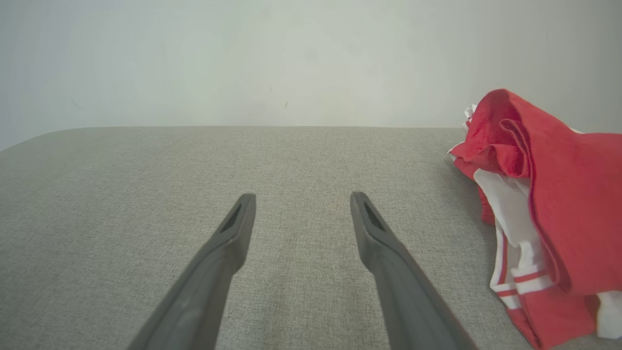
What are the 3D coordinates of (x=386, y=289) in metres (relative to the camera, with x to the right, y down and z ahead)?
(0.023, 0.030, 0.073)

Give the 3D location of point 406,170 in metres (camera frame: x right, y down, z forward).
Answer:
(0.115, -0.027, 0.287)

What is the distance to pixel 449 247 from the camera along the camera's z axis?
0.641 feet

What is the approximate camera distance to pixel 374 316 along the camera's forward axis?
159 millimetres

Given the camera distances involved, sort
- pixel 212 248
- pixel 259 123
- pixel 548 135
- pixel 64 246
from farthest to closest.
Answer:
pixel 259 123 → pixel 64 246 → pixel 548 135 → pixel 212 248

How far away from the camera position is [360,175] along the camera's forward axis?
0.279 m

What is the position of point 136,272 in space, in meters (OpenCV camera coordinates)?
(-0.141, 0.065, 0.189)

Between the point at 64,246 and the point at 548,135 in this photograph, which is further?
the point at 64,246

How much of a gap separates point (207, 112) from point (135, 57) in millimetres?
200

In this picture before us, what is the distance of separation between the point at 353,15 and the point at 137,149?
1.530 ft

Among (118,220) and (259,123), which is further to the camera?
(259,123)

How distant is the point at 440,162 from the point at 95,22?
77.9 centimetres

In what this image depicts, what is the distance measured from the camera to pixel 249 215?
3.84 inches

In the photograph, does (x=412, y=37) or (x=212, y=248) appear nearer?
(x=212, y=248)

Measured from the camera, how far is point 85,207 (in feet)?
0.819

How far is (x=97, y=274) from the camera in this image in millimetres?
188

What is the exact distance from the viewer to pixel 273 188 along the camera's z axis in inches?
10.35

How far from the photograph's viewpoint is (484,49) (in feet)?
1.541

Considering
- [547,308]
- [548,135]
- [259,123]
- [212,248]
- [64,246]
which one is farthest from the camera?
[259,123]

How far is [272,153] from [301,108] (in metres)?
0.292

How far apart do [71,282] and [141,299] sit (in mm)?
69

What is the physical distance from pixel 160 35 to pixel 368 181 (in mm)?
588

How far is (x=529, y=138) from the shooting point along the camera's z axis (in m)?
0.158
